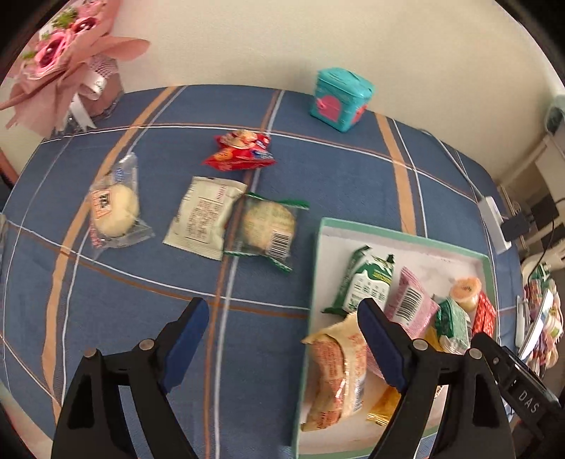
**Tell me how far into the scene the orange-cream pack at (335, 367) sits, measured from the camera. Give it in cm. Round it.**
13 centimeters

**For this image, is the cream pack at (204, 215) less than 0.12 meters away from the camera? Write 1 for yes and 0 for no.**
0

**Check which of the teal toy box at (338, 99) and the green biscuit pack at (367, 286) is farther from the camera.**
the teal toy box

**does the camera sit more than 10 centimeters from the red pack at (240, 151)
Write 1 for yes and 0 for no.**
1

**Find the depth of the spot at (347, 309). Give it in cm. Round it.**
17 centimeters

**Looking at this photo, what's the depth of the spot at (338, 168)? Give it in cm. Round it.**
27 centimeters

